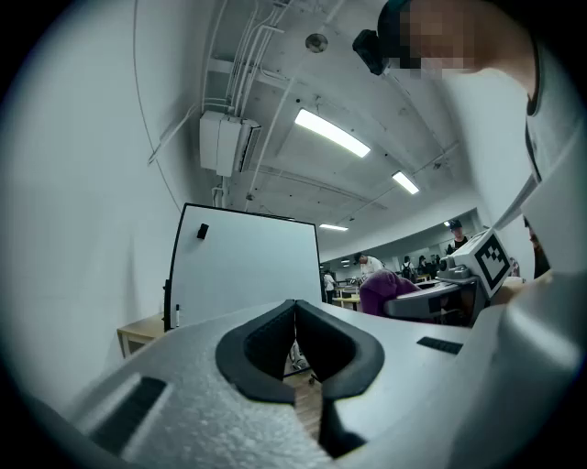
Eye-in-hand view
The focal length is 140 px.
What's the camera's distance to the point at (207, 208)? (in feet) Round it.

3

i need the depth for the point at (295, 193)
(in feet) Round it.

13

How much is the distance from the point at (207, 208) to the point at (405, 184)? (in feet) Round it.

12

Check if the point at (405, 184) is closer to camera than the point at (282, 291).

no

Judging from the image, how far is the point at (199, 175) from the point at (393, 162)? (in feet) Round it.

14

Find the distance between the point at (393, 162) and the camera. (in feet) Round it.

9

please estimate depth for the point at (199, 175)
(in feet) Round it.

8

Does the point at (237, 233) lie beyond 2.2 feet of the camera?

yes

